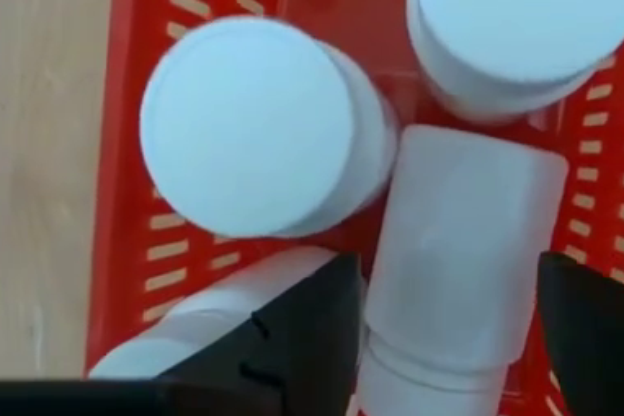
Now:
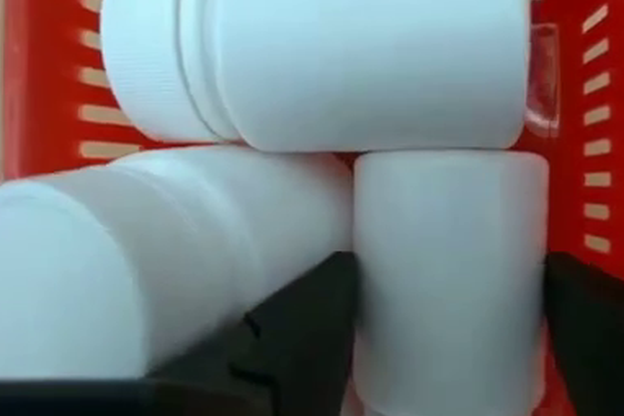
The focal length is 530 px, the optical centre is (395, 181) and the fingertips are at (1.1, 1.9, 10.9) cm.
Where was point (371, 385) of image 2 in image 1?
[377, 312]
